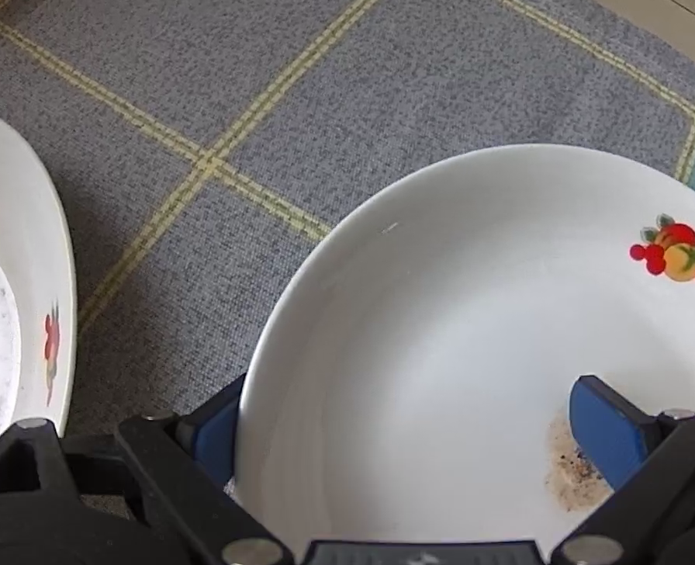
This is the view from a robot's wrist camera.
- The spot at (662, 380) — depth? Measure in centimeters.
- roughly 16.3 centimeters
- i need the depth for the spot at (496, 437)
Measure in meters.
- roughly 0.155 meters
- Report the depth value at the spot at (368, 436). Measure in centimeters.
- roughly 15.1 centimeters
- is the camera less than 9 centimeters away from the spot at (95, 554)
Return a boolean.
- true
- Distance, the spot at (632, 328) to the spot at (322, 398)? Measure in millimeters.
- roughly 99 millimeters
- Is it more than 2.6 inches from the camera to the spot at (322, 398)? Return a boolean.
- true
